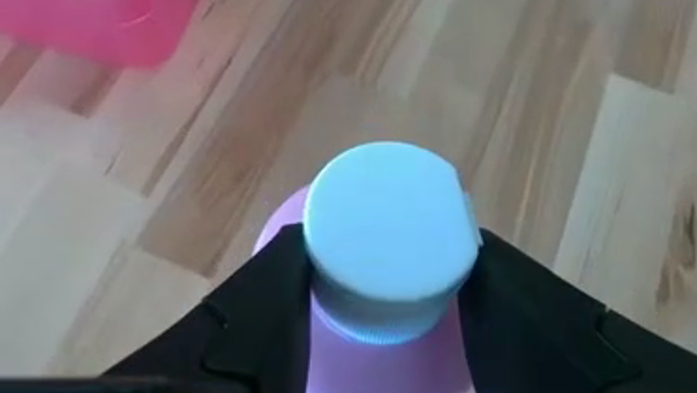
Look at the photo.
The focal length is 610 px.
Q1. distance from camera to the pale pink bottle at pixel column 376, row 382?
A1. about 11.1 centimetres

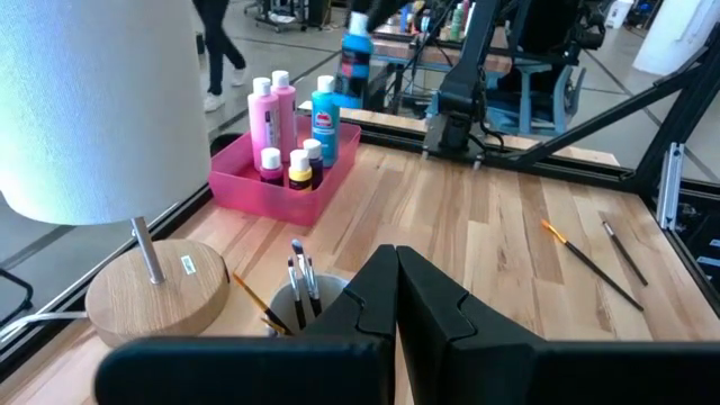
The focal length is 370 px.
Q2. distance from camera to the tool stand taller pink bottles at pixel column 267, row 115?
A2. about 59.9 centimetres

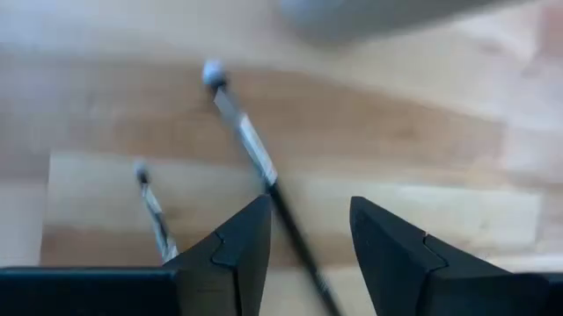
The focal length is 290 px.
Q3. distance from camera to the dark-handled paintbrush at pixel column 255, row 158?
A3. about 11.7 centimetres

